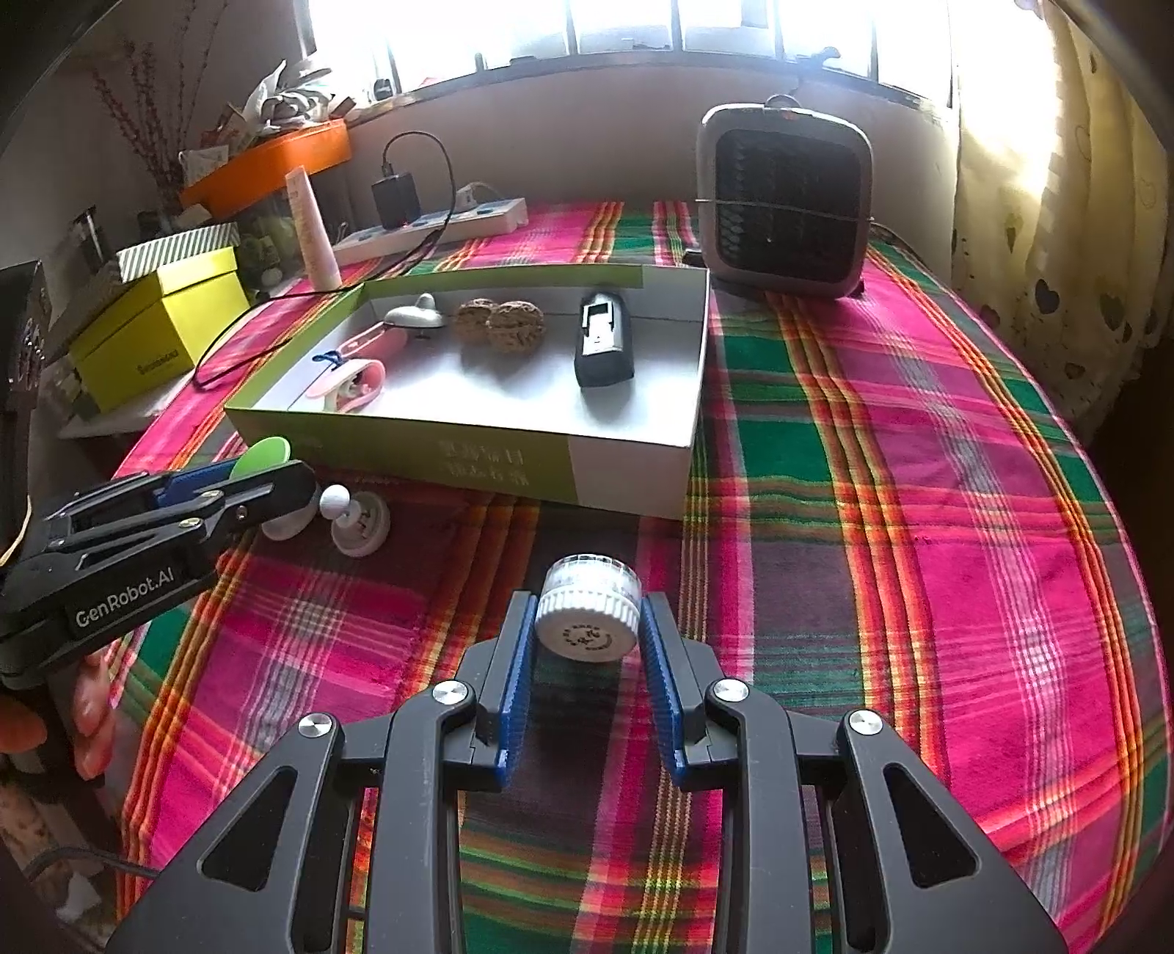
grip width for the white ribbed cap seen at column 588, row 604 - 25 millimeters
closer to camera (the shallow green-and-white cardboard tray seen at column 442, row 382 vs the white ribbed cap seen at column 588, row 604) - the white ribbed cap
